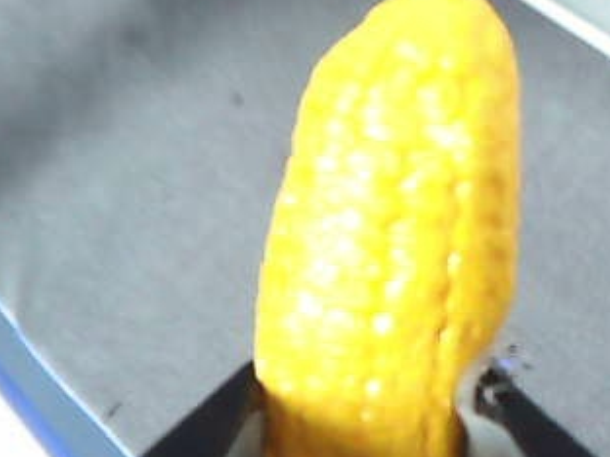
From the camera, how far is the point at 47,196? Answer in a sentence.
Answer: Its depth is about 460mm.
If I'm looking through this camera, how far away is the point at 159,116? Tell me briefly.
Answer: Maybe 454mm.
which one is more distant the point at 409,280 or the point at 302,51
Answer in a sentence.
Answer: The point at 302,51 lies farther out.
